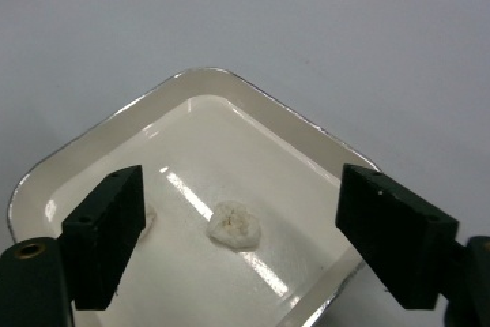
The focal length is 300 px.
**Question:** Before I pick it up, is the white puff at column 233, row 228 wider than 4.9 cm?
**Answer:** no

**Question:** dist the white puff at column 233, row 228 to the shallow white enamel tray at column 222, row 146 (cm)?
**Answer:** 5.6 cm

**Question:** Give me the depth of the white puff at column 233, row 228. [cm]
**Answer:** 13.8 cm, roughly.

